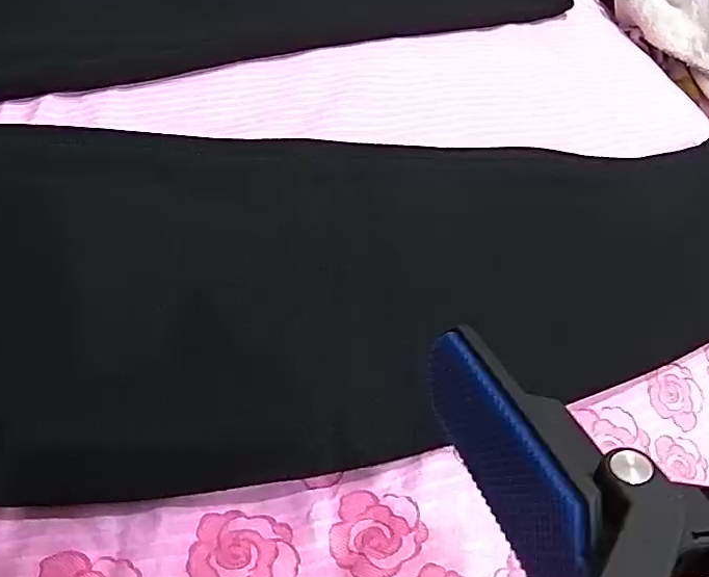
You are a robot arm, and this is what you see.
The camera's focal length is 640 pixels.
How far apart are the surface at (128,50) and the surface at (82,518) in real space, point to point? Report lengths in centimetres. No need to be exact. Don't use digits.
twenty-two centimetres

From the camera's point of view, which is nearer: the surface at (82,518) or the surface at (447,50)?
the surface at (82,518)

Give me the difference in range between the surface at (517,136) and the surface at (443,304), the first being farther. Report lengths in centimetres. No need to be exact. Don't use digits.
eight centimetres

